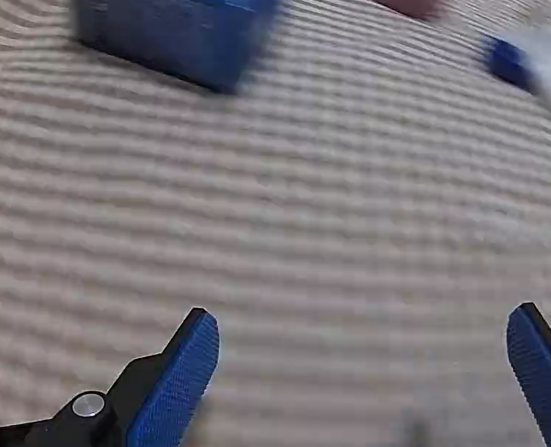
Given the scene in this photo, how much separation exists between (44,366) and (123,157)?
0.108 metres

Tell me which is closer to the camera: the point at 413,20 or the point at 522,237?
the point at 522,237

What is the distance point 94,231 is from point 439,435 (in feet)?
0.550

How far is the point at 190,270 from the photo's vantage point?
0.189m

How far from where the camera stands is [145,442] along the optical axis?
0.258ft

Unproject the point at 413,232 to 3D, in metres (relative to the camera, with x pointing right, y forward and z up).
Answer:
(0.068, 0.216, -0.005)

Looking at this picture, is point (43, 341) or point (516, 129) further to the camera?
point (516, 129)

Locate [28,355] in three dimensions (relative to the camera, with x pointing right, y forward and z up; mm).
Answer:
(-101, 157, -53)

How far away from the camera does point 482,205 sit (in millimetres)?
232

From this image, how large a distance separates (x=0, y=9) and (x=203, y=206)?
0.731 ft

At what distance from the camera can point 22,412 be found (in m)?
0.144

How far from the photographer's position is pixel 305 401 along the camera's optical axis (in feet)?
0.533

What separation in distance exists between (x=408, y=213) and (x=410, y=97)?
3.87 inches

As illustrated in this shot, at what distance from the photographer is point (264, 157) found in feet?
0.756

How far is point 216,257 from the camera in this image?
0.637 ft

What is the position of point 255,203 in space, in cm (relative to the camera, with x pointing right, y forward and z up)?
(-1.0, 21.4, 0.9)

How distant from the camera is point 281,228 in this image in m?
0.207

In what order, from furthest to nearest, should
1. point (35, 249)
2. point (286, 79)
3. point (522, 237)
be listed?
1. point (286, 79)
2. point (522, 237)
3. point (35, 249)

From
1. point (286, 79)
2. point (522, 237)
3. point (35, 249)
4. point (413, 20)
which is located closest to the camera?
point (35, 249)

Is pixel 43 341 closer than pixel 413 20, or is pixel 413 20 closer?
pixel 43 341

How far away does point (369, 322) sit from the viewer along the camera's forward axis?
7.27 inches

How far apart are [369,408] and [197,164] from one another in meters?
0.137

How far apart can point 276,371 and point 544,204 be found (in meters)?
0.191
